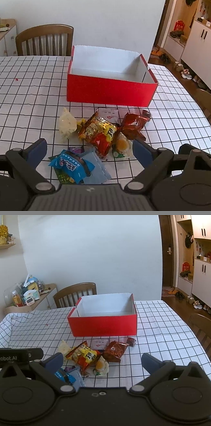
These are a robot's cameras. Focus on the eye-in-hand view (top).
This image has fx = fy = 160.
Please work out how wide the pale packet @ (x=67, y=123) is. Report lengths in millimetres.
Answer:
44
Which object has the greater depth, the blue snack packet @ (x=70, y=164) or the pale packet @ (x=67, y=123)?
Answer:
pale packet
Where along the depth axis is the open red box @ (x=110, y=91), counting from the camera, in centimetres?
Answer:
46.8
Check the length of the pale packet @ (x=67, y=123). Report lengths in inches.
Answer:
3.2
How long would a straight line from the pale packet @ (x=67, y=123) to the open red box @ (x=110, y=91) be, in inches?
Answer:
6.6
